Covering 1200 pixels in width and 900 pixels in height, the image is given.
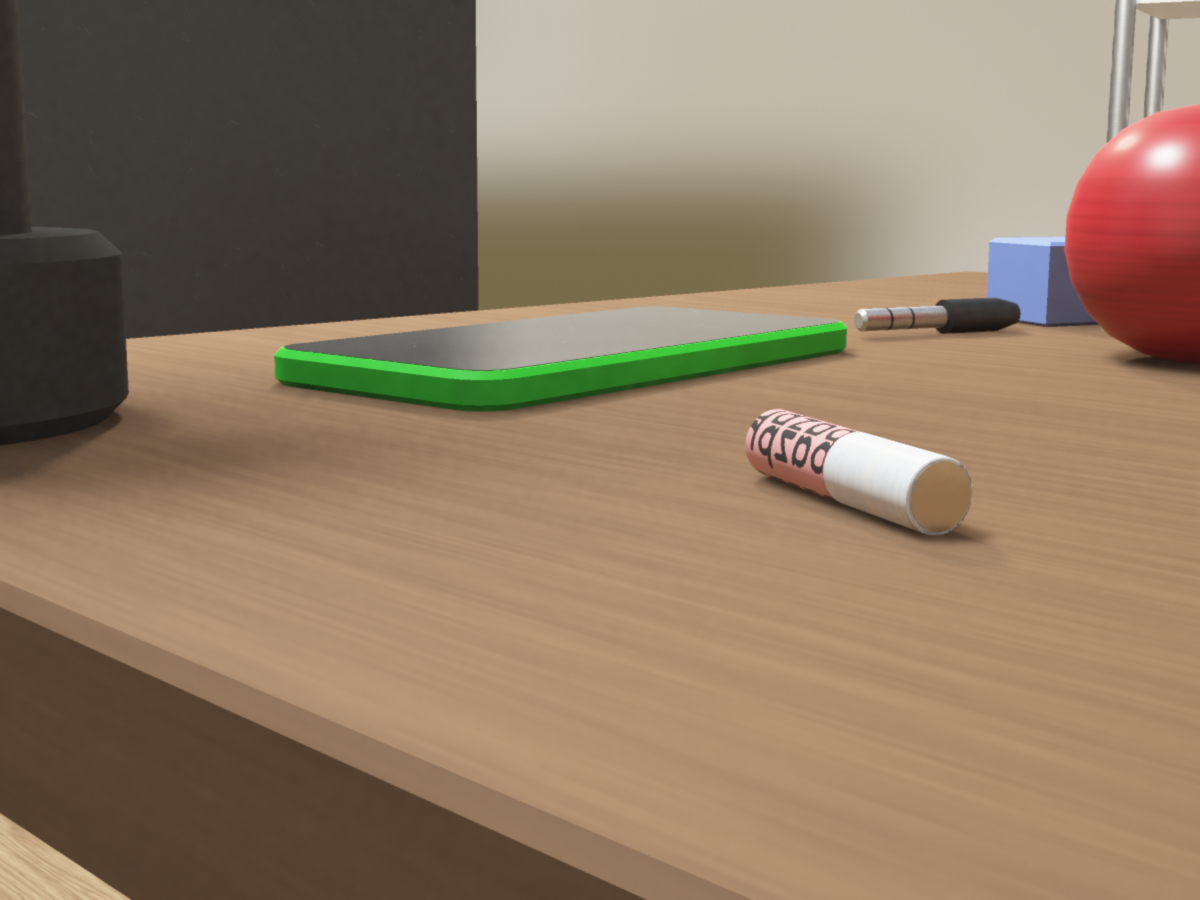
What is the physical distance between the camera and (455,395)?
30.2 cm

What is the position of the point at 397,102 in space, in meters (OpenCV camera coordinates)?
(-0.680, -1.168, 5.177)

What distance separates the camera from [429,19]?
5.289m

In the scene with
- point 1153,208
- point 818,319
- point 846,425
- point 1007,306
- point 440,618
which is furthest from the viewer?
point 1007,306

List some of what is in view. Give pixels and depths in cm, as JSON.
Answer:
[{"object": "phone", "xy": [553, 356], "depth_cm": 32.4}, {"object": "battery", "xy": [862, 471], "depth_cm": 20.9}]

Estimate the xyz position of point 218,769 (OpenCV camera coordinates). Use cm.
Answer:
(-3.6, 3.0, 14.4)

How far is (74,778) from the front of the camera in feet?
0.546

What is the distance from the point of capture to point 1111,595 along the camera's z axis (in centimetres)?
17.4

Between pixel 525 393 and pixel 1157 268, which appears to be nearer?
pixel 525 393

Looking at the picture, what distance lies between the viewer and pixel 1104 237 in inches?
14.48

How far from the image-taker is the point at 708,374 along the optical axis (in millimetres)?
356

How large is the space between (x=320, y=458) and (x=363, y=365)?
67 millimetres

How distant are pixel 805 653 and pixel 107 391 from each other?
0.563 ft

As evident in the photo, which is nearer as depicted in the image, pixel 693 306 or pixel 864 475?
pixel 864 475

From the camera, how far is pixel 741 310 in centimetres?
52.4

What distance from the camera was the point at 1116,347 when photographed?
1.376 ft

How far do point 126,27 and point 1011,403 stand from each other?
4.193m

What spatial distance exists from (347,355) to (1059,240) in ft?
0.830
